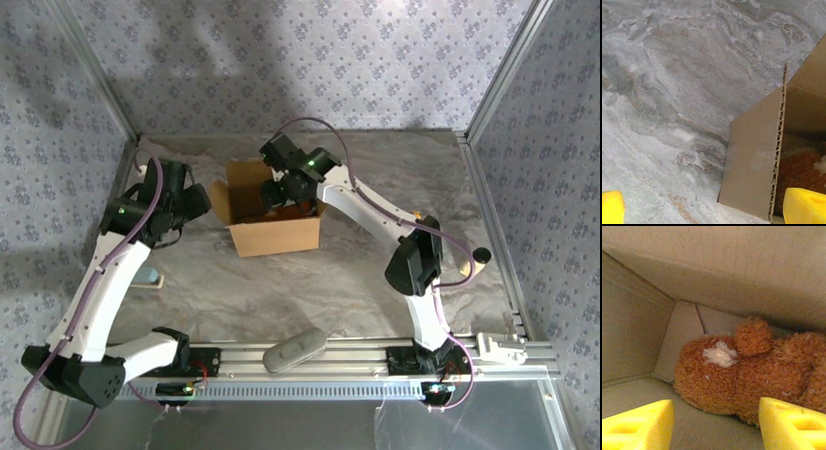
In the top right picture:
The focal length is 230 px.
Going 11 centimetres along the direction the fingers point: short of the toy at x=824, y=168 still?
yes

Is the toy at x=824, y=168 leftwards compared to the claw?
no

